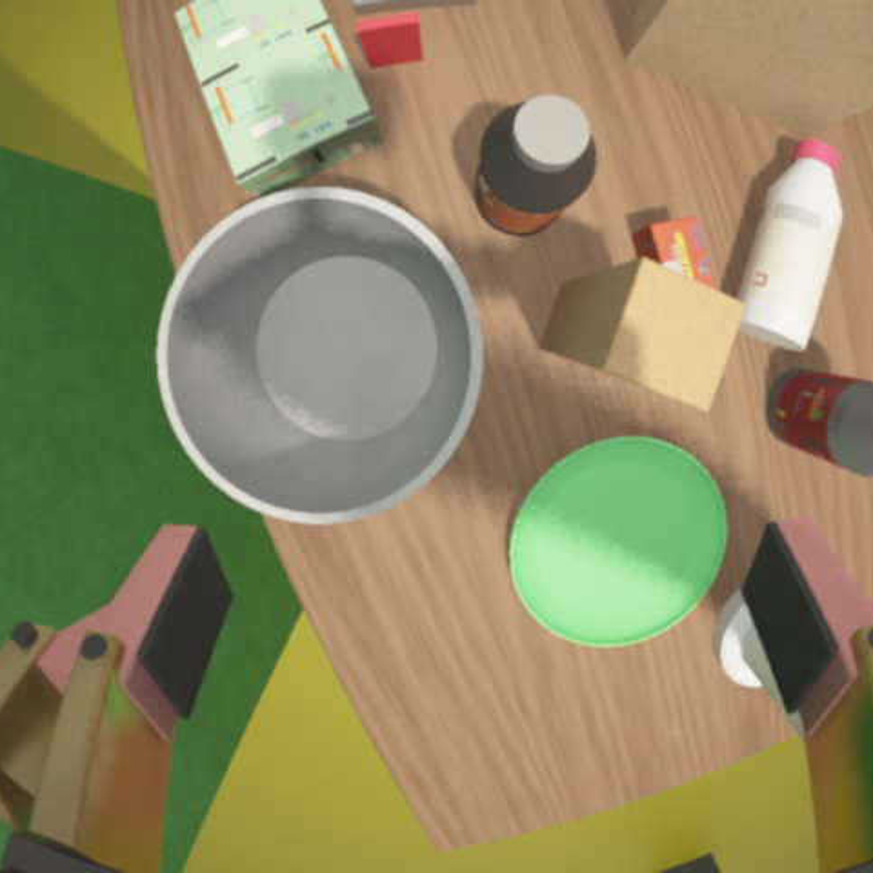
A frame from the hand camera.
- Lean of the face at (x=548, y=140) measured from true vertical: 90 degrees
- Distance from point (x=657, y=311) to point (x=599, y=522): 20.0 centimeters
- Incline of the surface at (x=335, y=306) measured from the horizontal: 0 degrees
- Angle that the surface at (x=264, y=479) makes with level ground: 85 degrees
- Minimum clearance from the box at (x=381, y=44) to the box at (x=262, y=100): 1.1 centimeters
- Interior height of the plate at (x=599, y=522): 1.2 centimeters
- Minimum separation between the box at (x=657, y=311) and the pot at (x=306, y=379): 3.7 centimeters
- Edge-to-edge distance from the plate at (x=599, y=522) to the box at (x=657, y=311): 3.8 centimeters
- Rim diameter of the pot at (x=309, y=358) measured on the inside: 14.4 centimeters
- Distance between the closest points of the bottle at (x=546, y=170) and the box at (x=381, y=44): 7.8 centimeters
